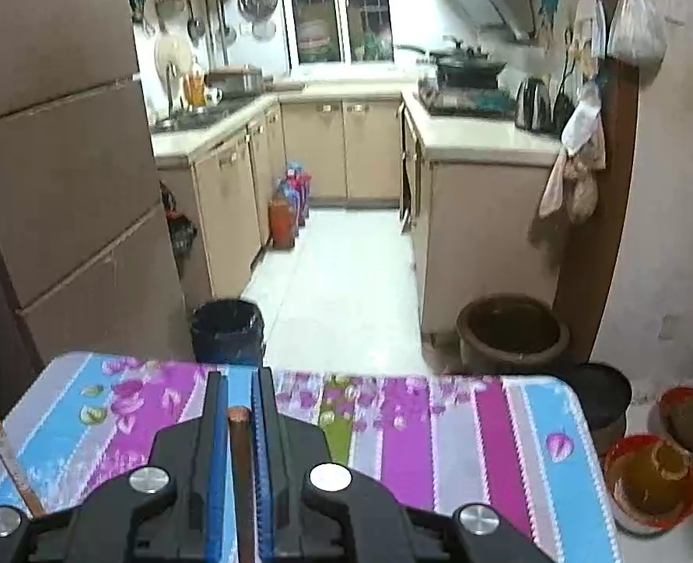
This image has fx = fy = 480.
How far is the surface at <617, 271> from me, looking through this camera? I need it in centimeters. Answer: 129.6 centimeters
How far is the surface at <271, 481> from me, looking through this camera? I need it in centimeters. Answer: 8.3 centimeters
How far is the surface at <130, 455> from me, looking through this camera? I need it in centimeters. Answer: 50.3 centimeters
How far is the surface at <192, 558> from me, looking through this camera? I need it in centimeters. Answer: 6.1 centimeters
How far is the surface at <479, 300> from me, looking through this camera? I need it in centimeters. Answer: 162.1 centimeters
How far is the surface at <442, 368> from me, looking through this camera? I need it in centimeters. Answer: 178.4 centimeters
